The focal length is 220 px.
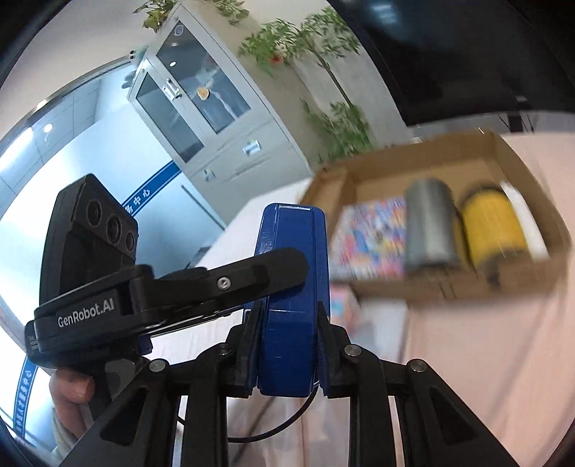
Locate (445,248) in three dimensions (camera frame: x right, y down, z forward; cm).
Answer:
(16.6, 0.1, 18.6)

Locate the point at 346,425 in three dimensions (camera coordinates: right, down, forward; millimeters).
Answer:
(69, 203, 183)

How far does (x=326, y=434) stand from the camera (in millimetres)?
186

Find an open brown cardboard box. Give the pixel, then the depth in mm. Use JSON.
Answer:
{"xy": [424, 287], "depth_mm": 209}

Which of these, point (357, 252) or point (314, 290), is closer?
point (314, 290)

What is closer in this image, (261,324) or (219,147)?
(261,324)

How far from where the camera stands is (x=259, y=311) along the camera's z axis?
0.106 metres

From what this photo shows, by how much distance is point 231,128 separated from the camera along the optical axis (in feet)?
3.049

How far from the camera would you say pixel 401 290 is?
9.11 inches

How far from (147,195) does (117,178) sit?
10.36 inches

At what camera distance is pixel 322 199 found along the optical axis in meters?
0.478

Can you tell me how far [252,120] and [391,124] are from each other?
0.679m

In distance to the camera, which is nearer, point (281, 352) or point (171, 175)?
point (281, 352)

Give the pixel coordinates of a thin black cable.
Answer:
(274, 430)

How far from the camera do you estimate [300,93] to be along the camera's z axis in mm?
914

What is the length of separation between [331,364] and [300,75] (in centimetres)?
127.1

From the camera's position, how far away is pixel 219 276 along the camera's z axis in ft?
0.273

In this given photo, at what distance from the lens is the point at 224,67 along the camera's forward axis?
26.72 inches

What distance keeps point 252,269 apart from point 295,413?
23.8 cm
